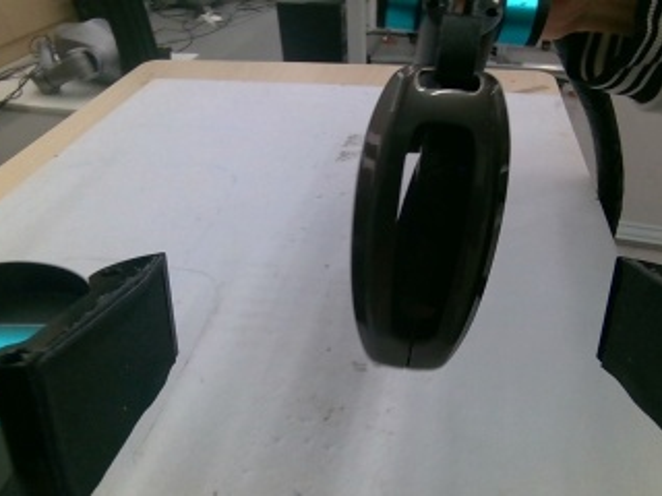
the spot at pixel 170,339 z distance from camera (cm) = 9.0
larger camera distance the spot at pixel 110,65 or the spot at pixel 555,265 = spot at pixel 110,65
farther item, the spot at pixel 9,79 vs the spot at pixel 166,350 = spot at pixel 9,79
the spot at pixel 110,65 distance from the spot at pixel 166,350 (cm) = 231.5
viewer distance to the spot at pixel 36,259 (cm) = 33.8
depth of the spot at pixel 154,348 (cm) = 8.3
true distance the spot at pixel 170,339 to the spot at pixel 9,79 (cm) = 273.8
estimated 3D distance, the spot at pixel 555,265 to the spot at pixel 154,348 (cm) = 28.8
